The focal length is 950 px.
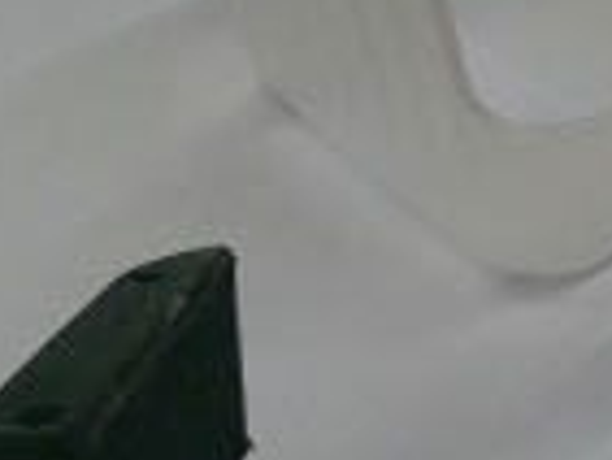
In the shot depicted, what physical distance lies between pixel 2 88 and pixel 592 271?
187mm

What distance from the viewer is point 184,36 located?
0.304 meters

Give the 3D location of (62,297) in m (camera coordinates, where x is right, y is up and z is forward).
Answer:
(-0.055, -0.016, 0.234)

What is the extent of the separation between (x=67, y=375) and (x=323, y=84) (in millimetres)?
159

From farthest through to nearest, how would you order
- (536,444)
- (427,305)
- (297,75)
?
(297,75), (427,305), (536,444)

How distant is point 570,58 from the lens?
23.2 cm

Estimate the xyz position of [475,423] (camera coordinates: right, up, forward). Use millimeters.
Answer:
(34, -39, 185)

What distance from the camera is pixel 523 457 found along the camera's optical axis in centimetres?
17.8

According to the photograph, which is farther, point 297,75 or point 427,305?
point 297,75

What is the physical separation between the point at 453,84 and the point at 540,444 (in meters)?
0.072

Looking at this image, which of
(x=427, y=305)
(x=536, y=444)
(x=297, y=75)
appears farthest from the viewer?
(x=297, y=75)

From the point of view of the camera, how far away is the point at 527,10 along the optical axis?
239 mm

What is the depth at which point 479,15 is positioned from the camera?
25.9 cm

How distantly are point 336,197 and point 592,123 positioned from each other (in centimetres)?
8.7

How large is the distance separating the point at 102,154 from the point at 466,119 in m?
0.128

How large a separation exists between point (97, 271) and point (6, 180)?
0.049 meters

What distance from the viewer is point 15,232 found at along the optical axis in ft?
0.833

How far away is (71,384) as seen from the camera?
0.077 meters

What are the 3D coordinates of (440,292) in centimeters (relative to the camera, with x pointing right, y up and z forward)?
(3.1, -1.4, 21.1)

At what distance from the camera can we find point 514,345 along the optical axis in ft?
0.645

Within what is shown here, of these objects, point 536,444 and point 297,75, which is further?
point 297,75

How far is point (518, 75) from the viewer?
254mm
